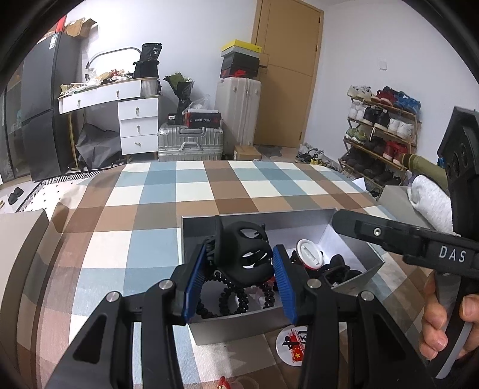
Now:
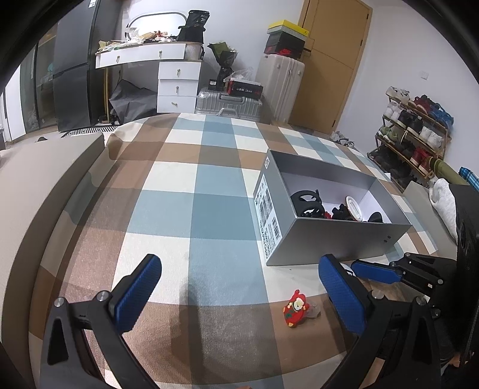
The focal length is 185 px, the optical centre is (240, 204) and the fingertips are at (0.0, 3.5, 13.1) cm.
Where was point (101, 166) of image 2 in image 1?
[48, 243]
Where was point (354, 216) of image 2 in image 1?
[309, 264]
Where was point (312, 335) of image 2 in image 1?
out of view
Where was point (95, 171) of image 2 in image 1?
[43, 249]
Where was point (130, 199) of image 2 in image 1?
[72, 280]
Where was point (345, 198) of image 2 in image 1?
[298, 244]
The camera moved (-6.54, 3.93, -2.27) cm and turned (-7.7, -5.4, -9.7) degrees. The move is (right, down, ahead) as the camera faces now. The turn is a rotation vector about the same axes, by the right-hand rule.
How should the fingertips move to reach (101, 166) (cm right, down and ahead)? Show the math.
Same point in image 1: (48, 243)
Lens distortion: too large to triangulate
Depth ≈ 19.0 cm
Right of the camera ≈ -18.4 cm
Down from the camera ≈ -5.0 cm
From the fingertips = (right, down, depth) − fingertips = (-18.4, -5.0, 19.0) − (0.0, 3.5, 13.1) = (-18.4, -8.5, 5.9) cm
Would the fingertips close on that exact spot? no
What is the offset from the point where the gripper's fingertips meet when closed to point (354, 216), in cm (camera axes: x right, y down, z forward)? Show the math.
Same point in image 1: (309, 264)
Lens distortion: too large to triangulate
Depth ≈ 20.7 cm
Right of the camera ≈ 14.9 cm
Down from the camera ≈ 1.5 cm
From the fingertips = (right, down, depth) − fingertips = (14.9, 1.5, 20.7) − (0.0, 3.5, 13.1) = (14.9, -2.0, 7.6) cm
Would the fingertips close on that exact spot? no
